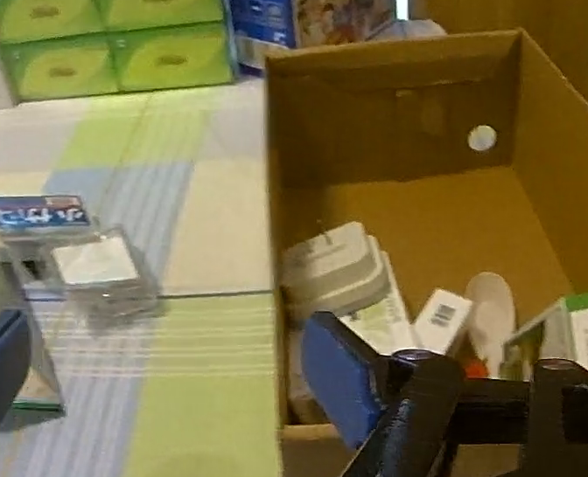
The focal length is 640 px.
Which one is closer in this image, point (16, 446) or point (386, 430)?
point (386, 430)

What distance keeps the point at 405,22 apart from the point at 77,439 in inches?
25.52

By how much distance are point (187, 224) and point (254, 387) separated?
178 mm

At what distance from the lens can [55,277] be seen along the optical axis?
0.490 m

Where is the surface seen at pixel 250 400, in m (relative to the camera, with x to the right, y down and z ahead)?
(-0.025, 0.102, 0.402)

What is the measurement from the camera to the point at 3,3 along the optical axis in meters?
0.632

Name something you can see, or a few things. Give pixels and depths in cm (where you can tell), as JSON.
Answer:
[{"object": "open cardboard box", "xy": [445, 79], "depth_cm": 49.6}, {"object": "blue-labelled pack", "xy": [44, 221], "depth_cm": 48.3}, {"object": "clear plastic case", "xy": [104, 273]}]

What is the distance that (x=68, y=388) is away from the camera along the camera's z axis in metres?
0.413

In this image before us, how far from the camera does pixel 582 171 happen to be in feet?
1.352

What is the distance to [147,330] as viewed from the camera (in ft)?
1.482

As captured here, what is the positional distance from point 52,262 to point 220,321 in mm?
135

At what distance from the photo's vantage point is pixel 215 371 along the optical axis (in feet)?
1.384

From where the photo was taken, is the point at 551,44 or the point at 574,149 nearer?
the point at 574,149

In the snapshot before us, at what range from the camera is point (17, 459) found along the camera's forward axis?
36.6 centimetres

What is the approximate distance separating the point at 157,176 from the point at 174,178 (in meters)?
0.018

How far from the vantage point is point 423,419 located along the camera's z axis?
0.274 feet

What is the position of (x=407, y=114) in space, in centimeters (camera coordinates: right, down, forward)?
(9.3, -9.7, 51.5)

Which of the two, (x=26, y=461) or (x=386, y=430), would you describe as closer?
(x=386, y=430)
